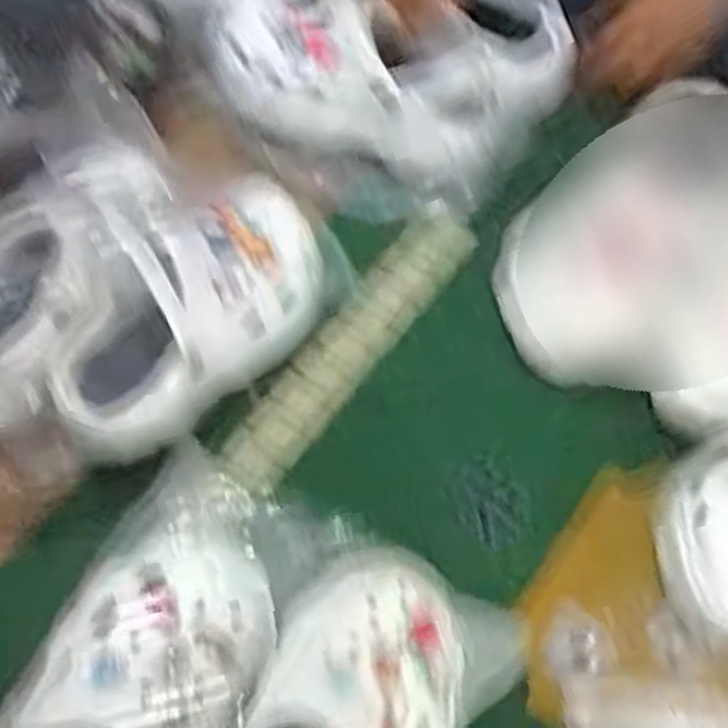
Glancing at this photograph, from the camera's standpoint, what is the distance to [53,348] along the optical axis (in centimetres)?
65.2

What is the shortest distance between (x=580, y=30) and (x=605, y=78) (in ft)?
0.164

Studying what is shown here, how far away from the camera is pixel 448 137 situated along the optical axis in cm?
79.8

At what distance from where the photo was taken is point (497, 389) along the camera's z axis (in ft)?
2.502

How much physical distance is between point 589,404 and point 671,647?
0.640 ft

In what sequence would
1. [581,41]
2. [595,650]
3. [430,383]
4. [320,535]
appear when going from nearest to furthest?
[320,535]
[595,650]
[430,383]
[581,41]

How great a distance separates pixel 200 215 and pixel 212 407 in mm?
148

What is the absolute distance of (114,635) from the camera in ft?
1.806

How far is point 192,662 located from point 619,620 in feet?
1.096

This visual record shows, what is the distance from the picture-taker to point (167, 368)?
2.128 ft

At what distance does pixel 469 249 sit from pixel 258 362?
8.40 inches

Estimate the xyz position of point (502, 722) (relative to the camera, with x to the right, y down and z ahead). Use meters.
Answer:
(0.095, 0.251, 0.646)

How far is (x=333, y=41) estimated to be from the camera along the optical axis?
79.0cm

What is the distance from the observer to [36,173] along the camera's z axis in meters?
0.660

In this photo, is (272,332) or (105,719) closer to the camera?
(105,719)

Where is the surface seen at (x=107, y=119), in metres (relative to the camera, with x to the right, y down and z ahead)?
(-0.200, -0.190, 0.692)

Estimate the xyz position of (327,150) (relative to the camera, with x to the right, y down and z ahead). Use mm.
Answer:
(-34, -191, 826)

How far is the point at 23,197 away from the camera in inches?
25.77

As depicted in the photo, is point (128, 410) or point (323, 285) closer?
point (128, 410)

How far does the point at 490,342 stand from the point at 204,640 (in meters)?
0.353

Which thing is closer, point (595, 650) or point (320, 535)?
point (320, 535)

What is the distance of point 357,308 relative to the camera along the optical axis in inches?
29.83

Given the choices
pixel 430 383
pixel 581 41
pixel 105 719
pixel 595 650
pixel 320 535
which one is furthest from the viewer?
pixel 581 41
